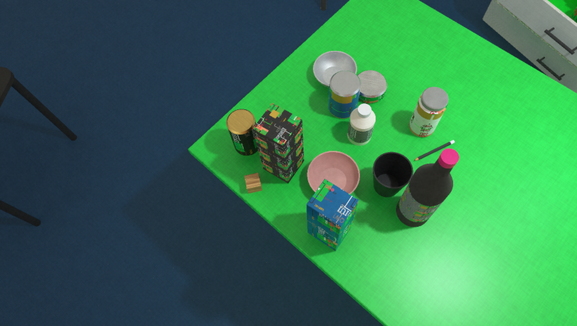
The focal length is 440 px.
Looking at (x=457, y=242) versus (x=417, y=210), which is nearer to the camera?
(x=417, y=210)

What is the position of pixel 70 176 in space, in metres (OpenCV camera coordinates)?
(-0.892, 0.054, 1.800)

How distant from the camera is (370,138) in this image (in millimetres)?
1081

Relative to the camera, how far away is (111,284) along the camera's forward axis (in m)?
1.612

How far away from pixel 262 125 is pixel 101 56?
1.476m

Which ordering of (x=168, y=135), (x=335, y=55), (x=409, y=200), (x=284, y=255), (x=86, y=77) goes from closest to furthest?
1. (x=409, y=200)
2. (x=335, y=55)
3. (x=284, y=255)
4. (x=168, y=135)
5. (x=86, y=77)

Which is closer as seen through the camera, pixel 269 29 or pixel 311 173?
pixel 311 173

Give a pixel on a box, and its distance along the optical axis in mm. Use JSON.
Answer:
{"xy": [331, 214], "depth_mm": 809}

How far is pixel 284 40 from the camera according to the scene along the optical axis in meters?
2.027

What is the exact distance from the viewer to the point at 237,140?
39.84 inches

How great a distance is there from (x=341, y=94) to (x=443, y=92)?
0.741 feet

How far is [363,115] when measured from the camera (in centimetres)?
98.0

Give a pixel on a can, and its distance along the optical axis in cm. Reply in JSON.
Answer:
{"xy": [343, 94], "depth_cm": 102.1}

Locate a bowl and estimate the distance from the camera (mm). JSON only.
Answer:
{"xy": [332, 66], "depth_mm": 1181}

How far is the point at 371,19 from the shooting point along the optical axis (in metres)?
1.245

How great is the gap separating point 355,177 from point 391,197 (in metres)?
0.097

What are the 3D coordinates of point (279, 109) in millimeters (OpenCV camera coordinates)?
(-17, -109, 898)

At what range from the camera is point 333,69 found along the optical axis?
1.177m

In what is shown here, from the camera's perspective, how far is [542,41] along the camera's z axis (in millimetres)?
1796

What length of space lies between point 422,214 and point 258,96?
1.700ft
